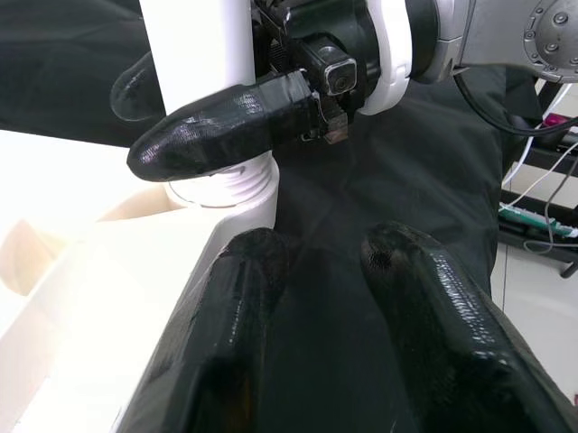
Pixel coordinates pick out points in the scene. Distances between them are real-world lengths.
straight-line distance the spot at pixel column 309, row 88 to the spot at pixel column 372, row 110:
0.047 meters
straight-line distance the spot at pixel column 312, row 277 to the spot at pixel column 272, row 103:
0.085 meters
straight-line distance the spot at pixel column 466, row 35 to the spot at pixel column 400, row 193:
0.090 meters
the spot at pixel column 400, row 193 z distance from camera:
0.215 meters
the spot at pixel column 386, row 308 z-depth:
0.085 meters
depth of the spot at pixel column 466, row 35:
0.149 meters
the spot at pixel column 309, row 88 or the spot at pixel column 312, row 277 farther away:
The spot at pixel column 312, row 277
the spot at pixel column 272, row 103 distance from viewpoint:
0.118 meters
